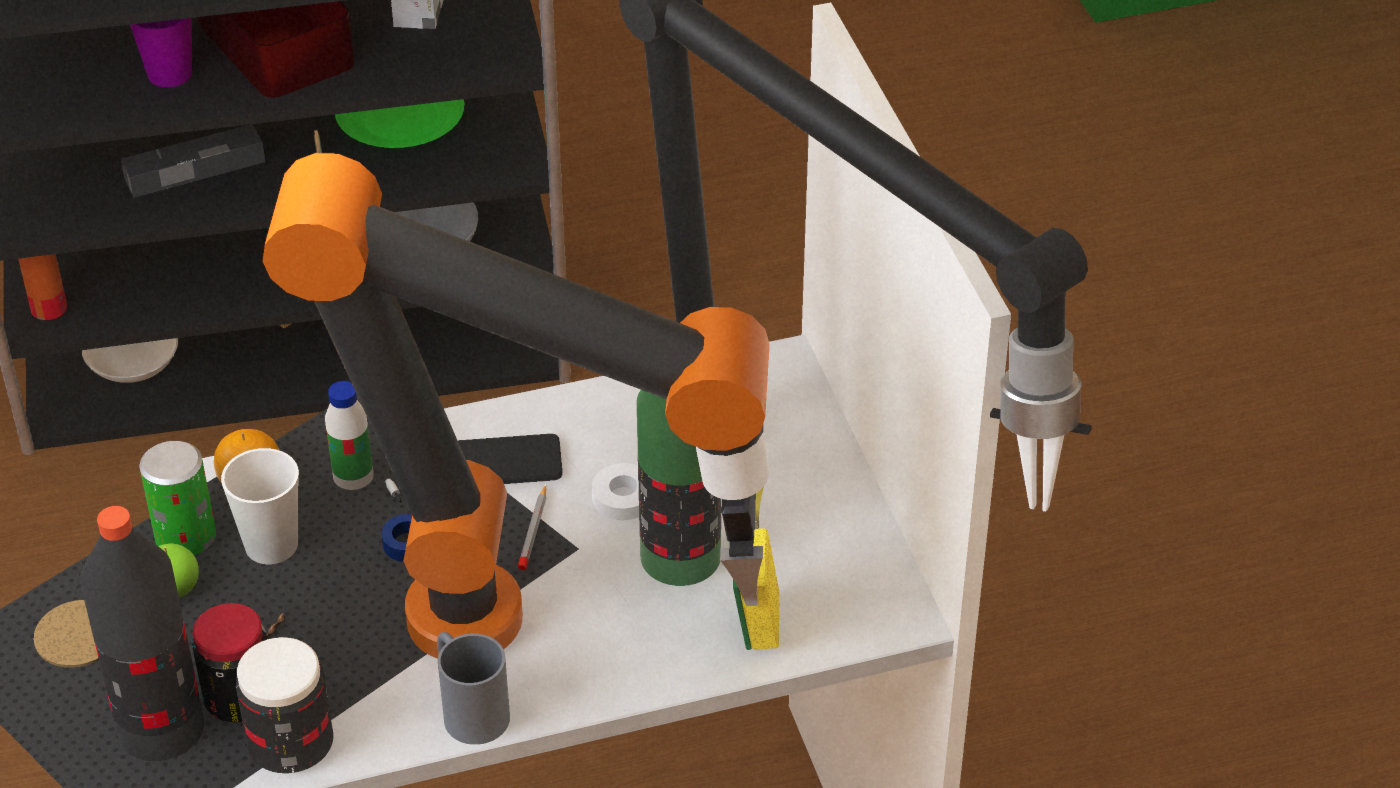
the bottle at pixel (141, 641) to the pencil at pixel (532, 530) dist - 50 cm.
point (447, 546) to the jar at pixel (284, 705) dist - 23 cm.
point (192, 681) to point (386, 234) dist - 54 cm.
point (1022, 113) to point (1130, 404) dist - 74 cm.
point (694, 539) to point (979, 269) dist - 48 cm.
point (979, 269) depth (from camera) - 247 cm.
